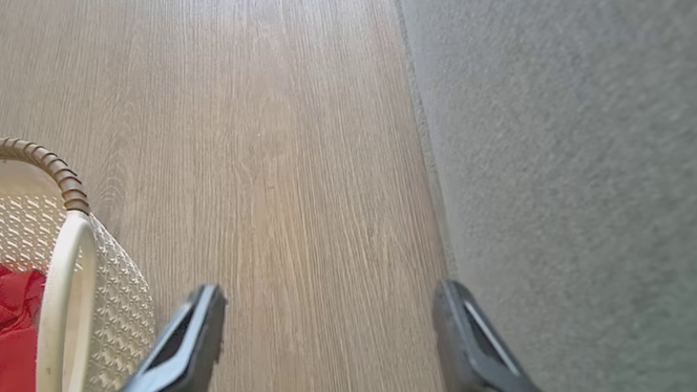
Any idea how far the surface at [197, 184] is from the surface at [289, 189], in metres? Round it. 0.08m.
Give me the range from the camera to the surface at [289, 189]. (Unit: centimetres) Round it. 42cm.
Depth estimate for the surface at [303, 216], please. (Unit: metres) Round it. 0.40m.
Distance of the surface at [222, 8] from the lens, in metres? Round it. 0.52m.
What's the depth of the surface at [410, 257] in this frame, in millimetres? 381mm.
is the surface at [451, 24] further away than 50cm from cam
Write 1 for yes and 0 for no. 0
